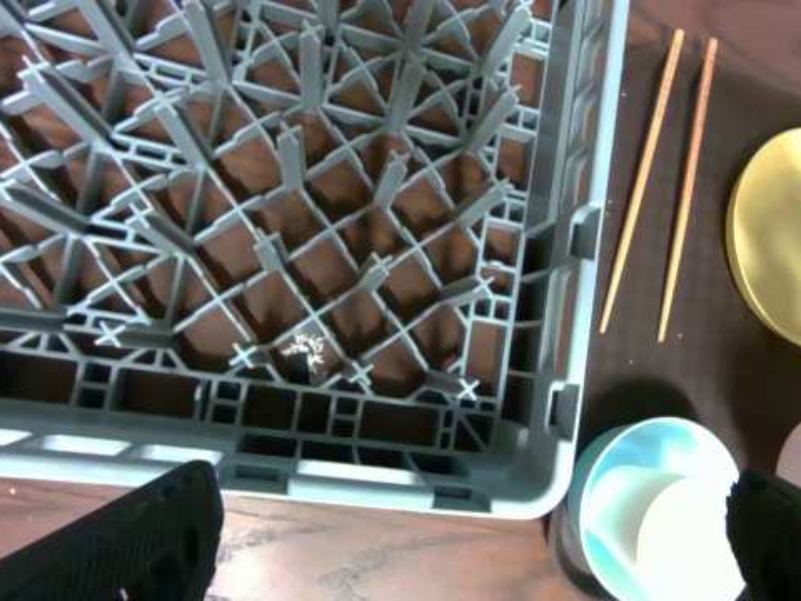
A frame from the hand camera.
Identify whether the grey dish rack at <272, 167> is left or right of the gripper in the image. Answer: From what I can see, left.
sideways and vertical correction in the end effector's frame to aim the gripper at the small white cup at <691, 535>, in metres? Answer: You'd move 0.118 m to the right and 0.173 m down.
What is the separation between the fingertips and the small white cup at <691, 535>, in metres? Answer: Around 0.251 m, I'd say.
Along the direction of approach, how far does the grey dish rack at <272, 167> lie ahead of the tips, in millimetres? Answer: 268 mm.
